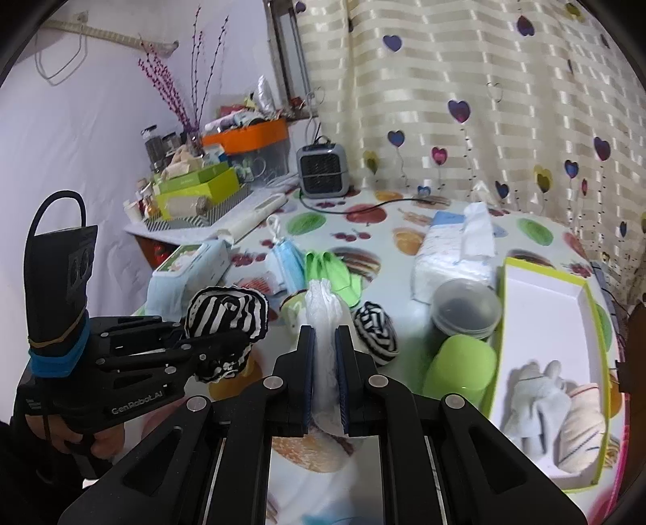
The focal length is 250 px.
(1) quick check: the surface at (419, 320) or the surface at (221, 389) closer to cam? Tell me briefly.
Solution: The surface at (221, 389) is nearer the lens.
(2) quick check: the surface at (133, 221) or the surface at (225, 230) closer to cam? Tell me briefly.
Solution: The surface at (225, 230) is nearer the lens.
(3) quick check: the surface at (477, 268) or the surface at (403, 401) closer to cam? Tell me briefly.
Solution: The surface at (403, 401) is nearer the lens.
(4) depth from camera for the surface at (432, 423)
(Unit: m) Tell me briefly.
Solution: Its depth is about 0.064 m.
